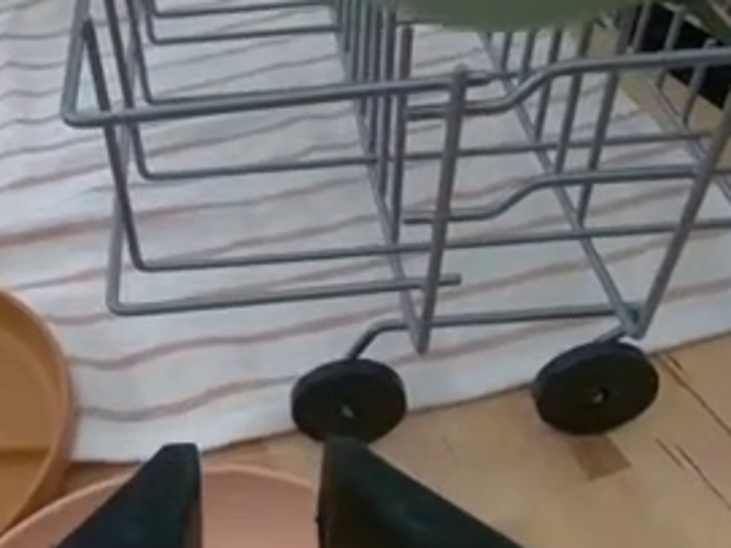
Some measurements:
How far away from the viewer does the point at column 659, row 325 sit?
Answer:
Its depth is about 41.6 centimeters.
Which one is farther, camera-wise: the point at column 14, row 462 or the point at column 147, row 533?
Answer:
the point at column 14, row 462
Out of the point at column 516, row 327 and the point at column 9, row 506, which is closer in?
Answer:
It's the point at column 9, row 506.
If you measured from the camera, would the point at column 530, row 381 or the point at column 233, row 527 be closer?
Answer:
The point at column 233, row 527 is closer to the camera.
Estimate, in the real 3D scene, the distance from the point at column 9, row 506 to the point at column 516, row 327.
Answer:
Around 23.3 centimeters, point to point.
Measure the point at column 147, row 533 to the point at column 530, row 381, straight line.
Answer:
32.7 centimeters
